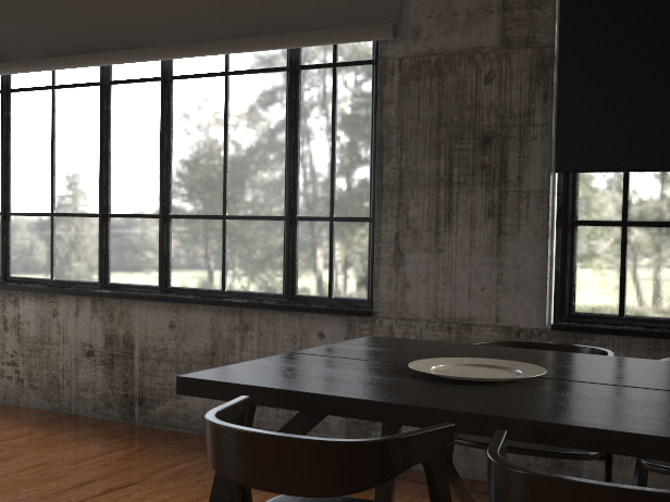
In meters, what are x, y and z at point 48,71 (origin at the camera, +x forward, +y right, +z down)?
(7.80, -2.34, -1.47)

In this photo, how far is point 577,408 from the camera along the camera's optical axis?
3.11 meters

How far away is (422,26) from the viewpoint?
6101 mm

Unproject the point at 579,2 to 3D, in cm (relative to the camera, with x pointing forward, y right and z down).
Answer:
(565, 140, -143)

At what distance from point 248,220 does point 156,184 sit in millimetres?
894

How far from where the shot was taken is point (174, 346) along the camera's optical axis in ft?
23.3

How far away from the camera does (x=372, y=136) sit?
20.9 ft

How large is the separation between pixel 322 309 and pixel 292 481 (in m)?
3.77

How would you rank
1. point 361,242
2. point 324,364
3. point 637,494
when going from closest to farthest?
point 637,494 < point 324,364 < point 361,242

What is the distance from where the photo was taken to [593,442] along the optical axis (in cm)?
281

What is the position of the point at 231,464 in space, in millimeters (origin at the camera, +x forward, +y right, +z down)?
(2773, -301, 619)

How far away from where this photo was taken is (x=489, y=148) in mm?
5902

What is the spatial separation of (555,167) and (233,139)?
2.37 m

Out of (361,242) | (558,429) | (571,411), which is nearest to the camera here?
(558,429)

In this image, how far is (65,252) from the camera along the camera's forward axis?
7743mm

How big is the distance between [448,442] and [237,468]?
24.7 inches

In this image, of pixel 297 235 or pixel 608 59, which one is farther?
pixel 297 235

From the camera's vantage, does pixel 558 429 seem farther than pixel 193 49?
No

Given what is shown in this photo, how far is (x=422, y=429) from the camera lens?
279cm

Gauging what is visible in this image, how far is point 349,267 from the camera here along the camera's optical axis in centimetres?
649

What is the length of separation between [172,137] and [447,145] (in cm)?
225

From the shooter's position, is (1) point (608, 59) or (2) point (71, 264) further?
(2) point (71, 264)

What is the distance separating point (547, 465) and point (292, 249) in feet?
7.28
